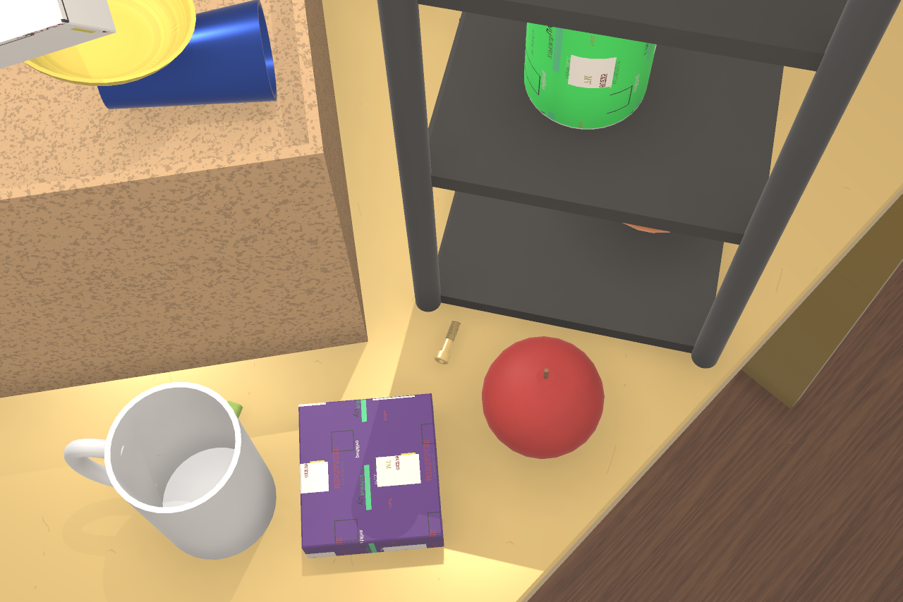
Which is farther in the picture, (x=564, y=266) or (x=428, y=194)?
(x=564, y=266)

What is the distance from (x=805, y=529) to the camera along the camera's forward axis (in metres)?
1.538

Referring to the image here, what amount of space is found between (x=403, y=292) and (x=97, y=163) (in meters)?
0.236

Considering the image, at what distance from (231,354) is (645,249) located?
273mm

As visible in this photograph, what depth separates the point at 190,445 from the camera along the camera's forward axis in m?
0.659

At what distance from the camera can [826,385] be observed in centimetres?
162.7

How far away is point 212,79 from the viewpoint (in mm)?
735

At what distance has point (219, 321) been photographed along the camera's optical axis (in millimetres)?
647

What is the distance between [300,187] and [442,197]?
0.755ft

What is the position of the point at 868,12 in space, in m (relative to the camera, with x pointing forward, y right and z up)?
(0.391, 0.147, 0.102)

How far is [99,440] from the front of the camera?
58.6 centimetres

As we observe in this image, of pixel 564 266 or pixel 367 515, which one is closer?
pixel 367 515

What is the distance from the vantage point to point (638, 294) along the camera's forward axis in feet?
2.310

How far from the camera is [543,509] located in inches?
25.89

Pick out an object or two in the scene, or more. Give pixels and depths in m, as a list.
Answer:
- bolt (447,344): 0.696 m
- mug (181,467): 0.670 m

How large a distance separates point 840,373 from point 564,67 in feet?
4.041

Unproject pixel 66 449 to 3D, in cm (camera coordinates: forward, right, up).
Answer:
(59.3, -20.6, -8.0)

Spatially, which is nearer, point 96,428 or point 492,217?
point 96,428
